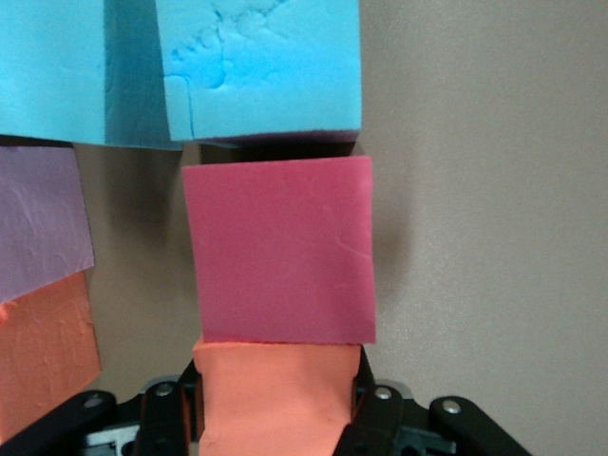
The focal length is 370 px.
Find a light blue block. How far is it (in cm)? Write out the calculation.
Position in the image: (256, 68)
Opposite edges: (164, 70), (360, 70)
Apparent size = 360 - 164 = 196 px
True size ≈ 5.6 cm
Depth = focal length × true size / apparent size = 370 × 5.6 / 196 = 10.6 cm
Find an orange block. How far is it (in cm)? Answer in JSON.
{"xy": [49, 356], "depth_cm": 16.6}
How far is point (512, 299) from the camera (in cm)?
16.7
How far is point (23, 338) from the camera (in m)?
0.153
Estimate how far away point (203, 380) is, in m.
0.127
